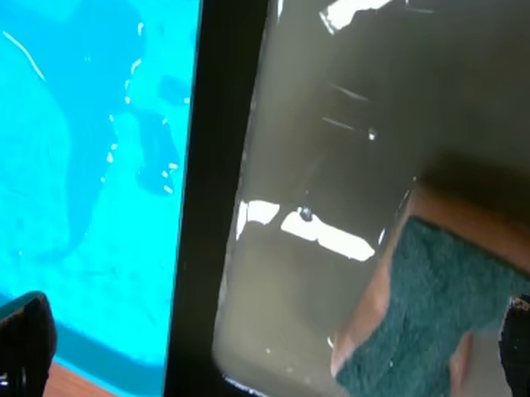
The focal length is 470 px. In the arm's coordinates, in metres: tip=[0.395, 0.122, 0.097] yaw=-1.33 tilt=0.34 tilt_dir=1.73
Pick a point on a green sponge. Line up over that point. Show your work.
Green sponge: at (454, 284)
Spot straight below the gripper: (361, 144)
Error right in the picture: about 0.040 m
Error up in the picture: about -0.039 m
Picture right, in the arm's axes = (cos(yaw), sin(yaw)) = (cos(-1.33), sin(-1.33)) = (0.238, -0.971)
Picture up, in the arm's axes = (-sin(yaw), cos(yaw)) = (0.971, 0.238)
Move = error right * picture right + error up * picture up = 0.040 * (0.238, -0.971) + (-0.039) * (0.971, 0.238) = (-0.028, -0.048) m
Goal = tip + move = (0.395, 0.122) + (-0.028, -0.048) = (0.367, 0.074) m
Distance to move = sqrt((-0.028)^2 + (-0.048)^2) = 0.056 m
Lined up to begin with (within 0.02 m)? 0.056 >= 0.02, so no
